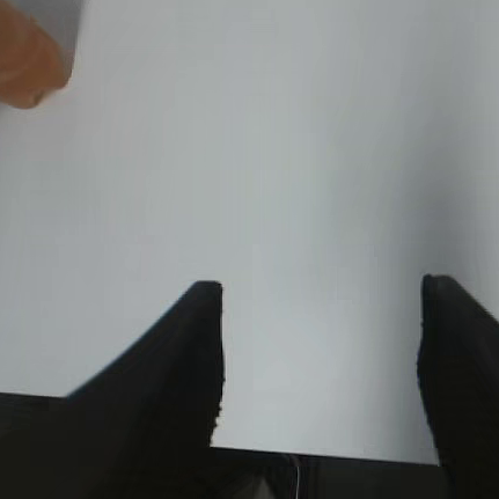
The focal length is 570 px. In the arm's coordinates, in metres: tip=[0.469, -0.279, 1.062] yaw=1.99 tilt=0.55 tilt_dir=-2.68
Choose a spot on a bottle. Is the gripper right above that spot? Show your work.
Bottle: pixel (21, 60)
Going straight down, the gripper lands at: (326, 288)
Gap right in the picture ≈ -0.198 m
Gap up in the picture ≈ 0.151 m
Picture right, in the arm's axes = (cos(yaw), sin(yaw)) = (cos(1.99), sin(1.99)) = (-0.407, 0.913)
Picture up, in the arm's axes = (-sin(yaw), cos(yaw)) = (-0.913, -0.407)
Move = gap right × picture right + gap up × picture up = -0.198 × (-0.407, 0.913) + 0.151 × (-0.913, -0.407) = (-0.057, -0.242) m
New position = tip + move = (0.469, -0.279) + (-0.057, -0.242) = (0.412, -0.521) m
Distance to move = √((-0.057)² + (-0.242)²) = 0.249 m
Lined up (within 0.02 m)? 0.249 ≥ 0.02, so no
